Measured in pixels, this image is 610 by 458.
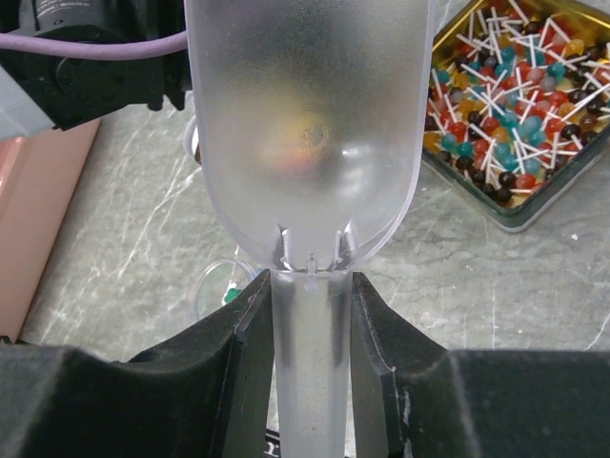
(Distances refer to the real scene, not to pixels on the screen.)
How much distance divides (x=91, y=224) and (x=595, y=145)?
0.652 m

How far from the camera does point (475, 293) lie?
1.128ft

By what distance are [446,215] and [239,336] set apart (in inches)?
12.85

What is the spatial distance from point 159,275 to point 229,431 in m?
0.504

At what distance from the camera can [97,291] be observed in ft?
1.958

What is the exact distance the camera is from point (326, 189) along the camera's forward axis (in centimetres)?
11.1

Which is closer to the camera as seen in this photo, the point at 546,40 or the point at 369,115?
the point at 369,115

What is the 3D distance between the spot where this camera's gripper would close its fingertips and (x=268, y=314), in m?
0.038

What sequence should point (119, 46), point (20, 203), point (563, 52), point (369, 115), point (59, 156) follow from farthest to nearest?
point (59, 156)
point (20, 203)
point (563, 52)
point (119, 46)
point (369, 115)

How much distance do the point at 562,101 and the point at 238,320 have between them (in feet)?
1.171

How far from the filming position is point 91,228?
648 mm

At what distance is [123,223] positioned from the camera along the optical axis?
61.2cm

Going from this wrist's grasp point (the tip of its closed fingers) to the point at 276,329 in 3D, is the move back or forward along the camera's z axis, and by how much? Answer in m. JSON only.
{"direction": "back", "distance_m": 0.023}

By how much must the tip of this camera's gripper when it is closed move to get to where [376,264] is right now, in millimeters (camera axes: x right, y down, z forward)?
(66, 16, 247)

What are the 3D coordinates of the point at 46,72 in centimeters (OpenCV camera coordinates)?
(-13.9, -8.4, 22.8)

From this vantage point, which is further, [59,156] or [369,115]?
[59,156]

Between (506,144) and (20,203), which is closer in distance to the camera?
(506,144)

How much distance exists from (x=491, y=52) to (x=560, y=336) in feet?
0.838

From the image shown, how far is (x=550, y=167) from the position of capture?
32.5 centimetres

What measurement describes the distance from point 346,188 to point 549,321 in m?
0.281

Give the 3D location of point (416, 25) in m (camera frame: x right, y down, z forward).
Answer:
(0.028, -0.052, 0.103)

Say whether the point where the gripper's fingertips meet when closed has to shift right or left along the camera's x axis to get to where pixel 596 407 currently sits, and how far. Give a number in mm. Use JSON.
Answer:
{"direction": "right", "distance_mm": 18}

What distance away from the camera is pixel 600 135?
30.5cm

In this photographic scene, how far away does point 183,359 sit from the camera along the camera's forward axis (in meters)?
0.071

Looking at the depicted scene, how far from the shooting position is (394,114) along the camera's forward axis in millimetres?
107

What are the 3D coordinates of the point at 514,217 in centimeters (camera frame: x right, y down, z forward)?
(16.1, -0.9, 30.8)

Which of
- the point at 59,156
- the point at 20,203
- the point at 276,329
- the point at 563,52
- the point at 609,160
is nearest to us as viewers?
the point at 276,329
